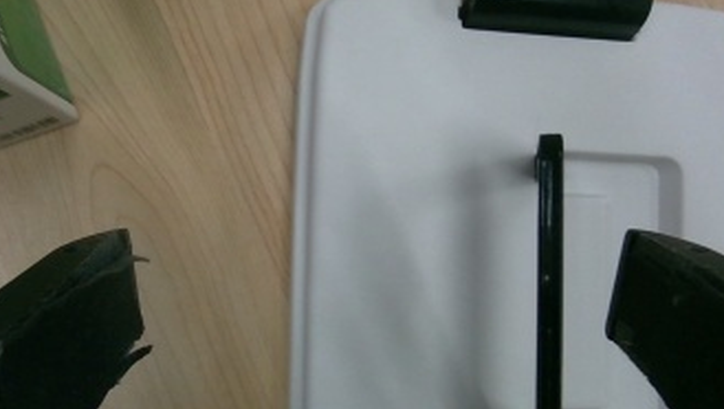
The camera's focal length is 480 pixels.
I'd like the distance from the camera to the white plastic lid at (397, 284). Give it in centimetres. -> The white plastic lid at (397, 284) sits about 16.8 centimetres away.
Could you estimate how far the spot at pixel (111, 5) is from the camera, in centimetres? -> Depth: 18.2 centimetres.
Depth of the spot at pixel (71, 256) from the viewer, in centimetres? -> Depth: 7.3 centimetres.
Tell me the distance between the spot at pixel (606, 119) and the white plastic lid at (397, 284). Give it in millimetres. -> I'd say 100 millimetres.
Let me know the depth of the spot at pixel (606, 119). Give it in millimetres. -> Roughly 184 millimetres from the viewpoint.
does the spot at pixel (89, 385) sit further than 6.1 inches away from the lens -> No.
